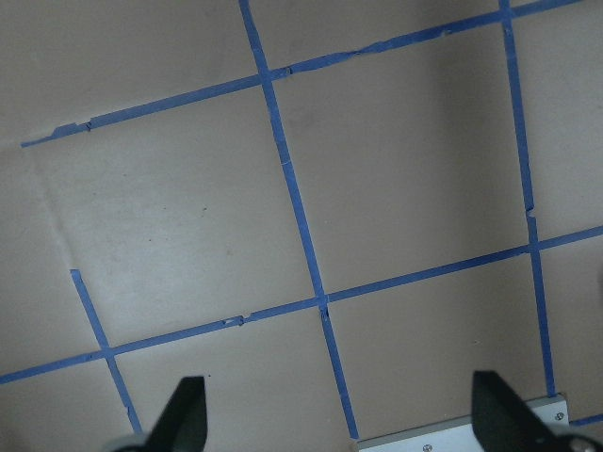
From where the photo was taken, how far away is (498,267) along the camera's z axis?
0.48 meters

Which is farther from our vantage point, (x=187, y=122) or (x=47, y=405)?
(x=47, y=405)

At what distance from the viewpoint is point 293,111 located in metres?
0.43

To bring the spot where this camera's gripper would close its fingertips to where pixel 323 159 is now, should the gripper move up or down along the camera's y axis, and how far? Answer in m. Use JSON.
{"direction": "up", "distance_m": 0.126}

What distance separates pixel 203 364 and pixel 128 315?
0.10 m

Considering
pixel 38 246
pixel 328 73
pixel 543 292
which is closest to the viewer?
pixel 328 73

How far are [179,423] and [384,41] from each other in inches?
15.64

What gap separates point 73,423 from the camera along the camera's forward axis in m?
0.51

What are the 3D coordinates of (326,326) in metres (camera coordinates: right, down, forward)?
(0.026, 0.113, 0.494)

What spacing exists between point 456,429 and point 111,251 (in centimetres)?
44.7

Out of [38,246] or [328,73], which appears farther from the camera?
[38,246]

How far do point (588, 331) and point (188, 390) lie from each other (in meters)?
0.53

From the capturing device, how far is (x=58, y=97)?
0.42 m

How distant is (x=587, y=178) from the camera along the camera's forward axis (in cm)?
46.1

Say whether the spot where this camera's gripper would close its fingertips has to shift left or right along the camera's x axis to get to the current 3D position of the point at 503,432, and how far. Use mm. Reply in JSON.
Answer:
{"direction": "right", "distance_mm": 44}

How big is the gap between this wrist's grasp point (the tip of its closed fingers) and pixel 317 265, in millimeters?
315

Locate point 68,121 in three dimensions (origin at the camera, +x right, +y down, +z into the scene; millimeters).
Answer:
(-231, -103, 430)

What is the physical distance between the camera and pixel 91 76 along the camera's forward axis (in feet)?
1.38

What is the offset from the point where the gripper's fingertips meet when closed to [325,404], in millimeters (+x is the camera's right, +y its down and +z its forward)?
(14, 154, 359)

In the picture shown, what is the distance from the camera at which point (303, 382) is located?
20.10 inches

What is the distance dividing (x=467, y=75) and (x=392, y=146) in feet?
0.33

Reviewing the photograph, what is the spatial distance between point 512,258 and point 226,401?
1.190 ft

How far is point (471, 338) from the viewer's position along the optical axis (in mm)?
503

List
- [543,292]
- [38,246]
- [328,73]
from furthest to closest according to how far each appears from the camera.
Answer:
1. [543,292]
2. [38,246]
3. [328,73]

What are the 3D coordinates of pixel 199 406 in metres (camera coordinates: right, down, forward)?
(-0.033, 0.057, 0.138)

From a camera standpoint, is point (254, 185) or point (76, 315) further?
point (76, 315)

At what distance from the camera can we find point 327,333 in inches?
19.52
